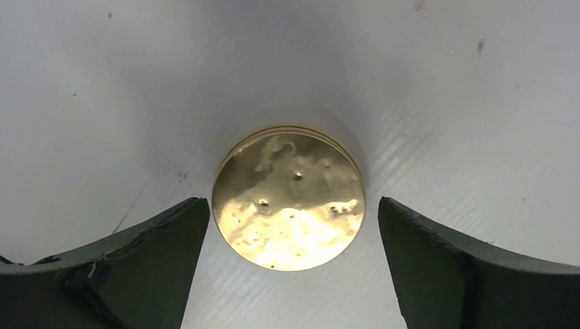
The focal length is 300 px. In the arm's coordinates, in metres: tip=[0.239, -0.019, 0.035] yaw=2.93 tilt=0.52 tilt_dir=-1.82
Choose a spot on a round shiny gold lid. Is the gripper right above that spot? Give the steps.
Round shiny gold lid: at (288, 195)
Going straight down, the gripper lands at: (291, 200)
Gap right in the image ≈ -0.002 m
Gap up in the image ≈ 0.003 m
Image right, in the arm's axes = (cos(yaw), sin(yaw)) = (cos(2.93), sin(2.93)) = (-0.978, 0.210)
Image up, in the arm's axes = (-sin(yaw), cos(yaw)) = (-0.210, -0.978)
Move = gap right × image right + gap up × image up = -0.002 × (-0.978, 0.210) + 0.003 × (-0.210, -0.978) = (0.001, -0.003) m
New position = tip + move = (0.239, -0.019) + (0.001, -0.003) = (0.240, -0.022) m
Length of the move = √(0.001² + (-0.003)²) = 0.003 m
Lined up (within 0.02 m)? 0.003 < 0.02, so yes
